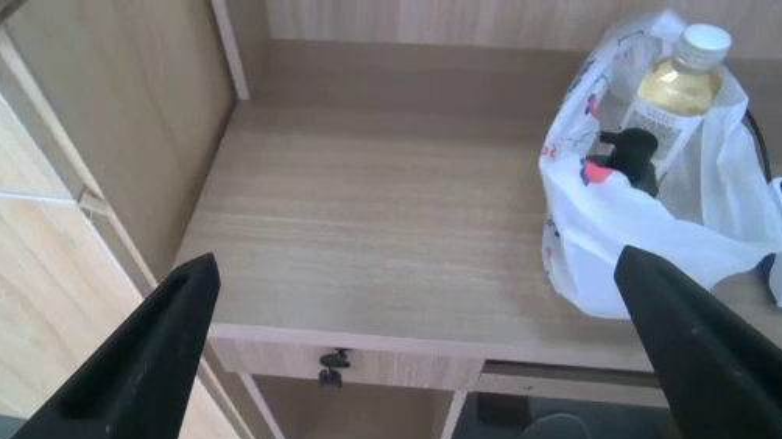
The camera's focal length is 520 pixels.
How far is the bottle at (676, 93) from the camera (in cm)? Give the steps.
True span ≈ 5.9 cm
Edge pixels: (648, 75), (705, 113)
Span in pixels = √((705 − 648)² + (113 − 75)²) = 69 px
Distance from the camera = focal length × true span ÷ span in pixels = 520 × 5.9 ÷ 69 = 44.5 cm
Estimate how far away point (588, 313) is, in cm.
44.7
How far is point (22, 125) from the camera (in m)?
0.354
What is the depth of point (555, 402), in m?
1.186
